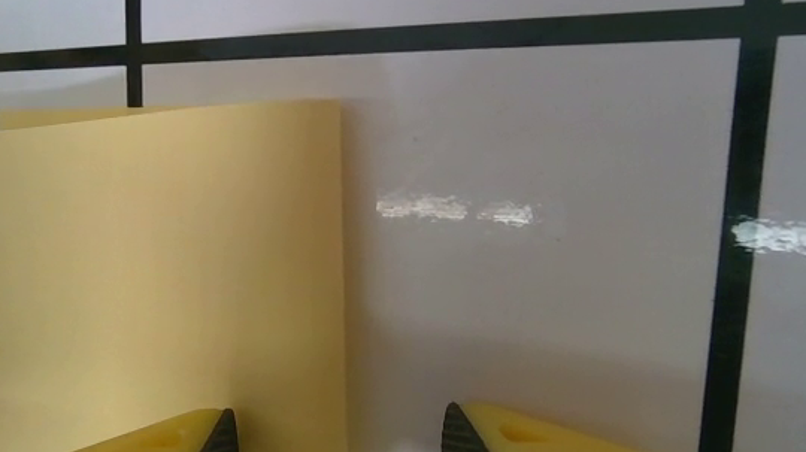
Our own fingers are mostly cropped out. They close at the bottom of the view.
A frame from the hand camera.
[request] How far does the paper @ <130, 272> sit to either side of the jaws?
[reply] 3.8 cm to the left
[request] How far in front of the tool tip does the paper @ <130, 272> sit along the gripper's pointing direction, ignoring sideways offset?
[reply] around 2.4 cm
